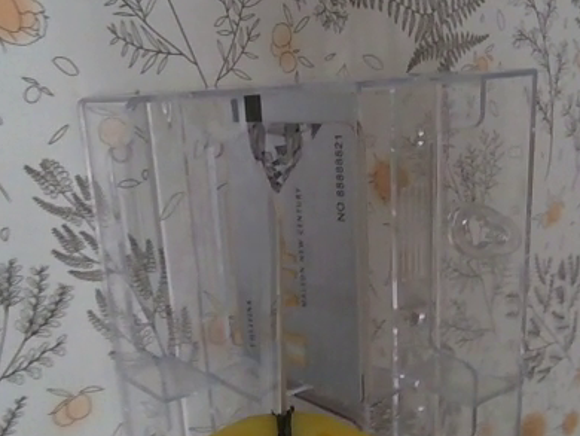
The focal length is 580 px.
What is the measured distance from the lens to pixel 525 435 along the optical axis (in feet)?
1.289

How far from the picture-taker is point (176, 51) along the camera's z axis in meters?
0.204

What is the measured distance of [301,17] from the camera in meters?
0.233

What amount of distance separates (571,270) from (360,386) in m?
0.274

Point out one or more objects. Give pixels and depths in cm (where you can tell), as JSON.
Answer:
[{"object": "clear tray", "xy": [449, 164]}, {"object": "credit cards", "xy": [316, 240], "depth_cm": 17.4}]

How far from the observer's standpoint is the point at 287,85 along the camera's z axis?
23.4cm

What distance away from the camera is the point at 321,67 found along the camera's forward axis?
242mm

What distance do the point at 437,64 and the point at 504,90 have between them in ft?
0.185

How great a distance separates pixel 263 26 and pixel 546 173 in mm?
215

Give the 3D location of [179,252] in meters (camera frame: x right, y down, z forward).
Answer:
(-0.041, 0.013, 0.216)

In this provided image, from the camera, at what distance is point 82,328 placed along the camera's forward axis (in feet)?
0.660

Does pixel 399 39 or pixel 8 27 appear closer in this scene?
pixel 8 27

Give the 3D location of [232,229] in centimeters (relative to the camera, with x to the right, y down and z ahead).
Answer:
(-2.0, 0.4, 20.2)

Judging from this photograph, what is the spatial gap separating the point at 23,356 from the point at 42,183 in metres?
0.058

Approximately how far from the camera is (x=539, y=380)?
1.284 ft

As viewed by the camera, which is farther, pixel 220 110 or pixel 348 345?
pixel 220 110

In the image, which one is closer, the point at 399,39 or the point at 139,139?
the point at 139,139

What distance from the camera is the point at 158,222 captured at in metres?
0.210
